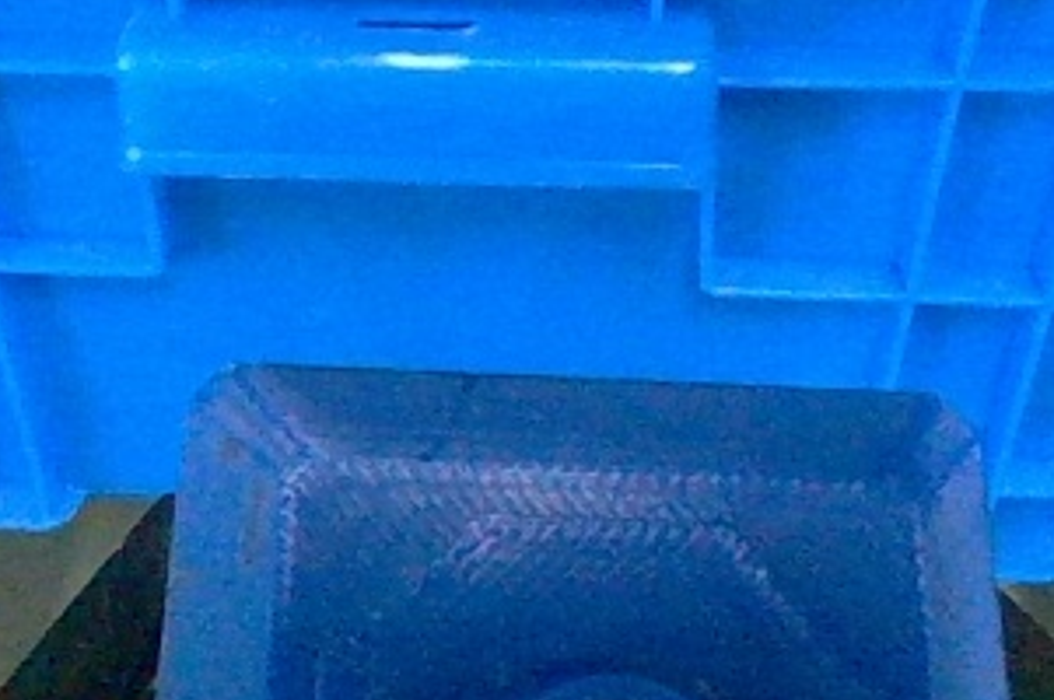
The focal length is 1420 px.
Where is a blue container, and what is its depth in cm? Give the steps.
Pixel: (597, 691)
Endpoints: (159, 682), (1003, 682)
Size in the image = 1003 − 159 = 844 px
Real size ≈ 4.1 cm
Depth = focal length × real size / size in the image = 1420 × 4.1 / 844 = 6.9 cm
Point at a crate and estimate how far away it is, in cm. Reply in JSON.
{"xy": [870, 43], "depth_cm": 24.3}
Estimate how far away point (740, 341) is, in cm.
28.9
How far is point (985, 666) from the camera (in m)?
0.068
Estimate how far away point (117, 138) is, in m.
0.273
